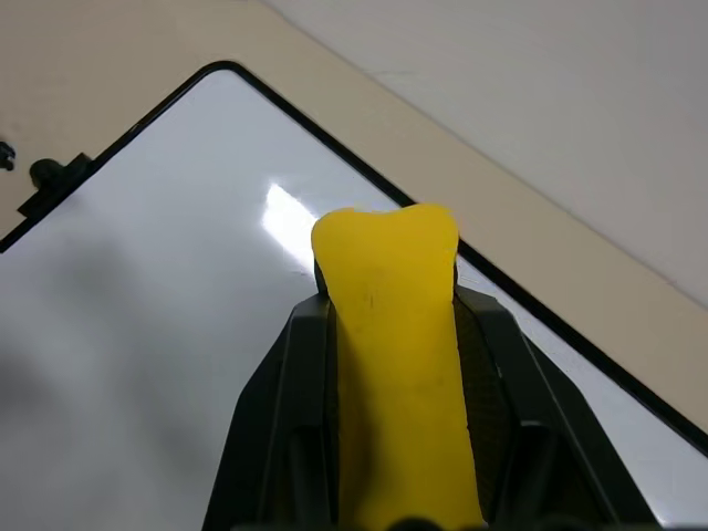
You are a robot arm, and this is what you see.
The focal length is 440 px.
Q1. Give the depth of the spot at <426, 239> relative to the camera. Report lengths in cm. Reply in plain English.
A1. 9.9 cm.

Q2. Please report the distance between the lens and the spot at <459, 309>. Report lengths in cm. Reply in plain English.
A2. 9.0 cm.

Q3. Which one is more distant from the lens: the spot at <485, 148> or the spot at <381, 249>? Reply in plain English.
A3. That would be the spot at <485, 148>.

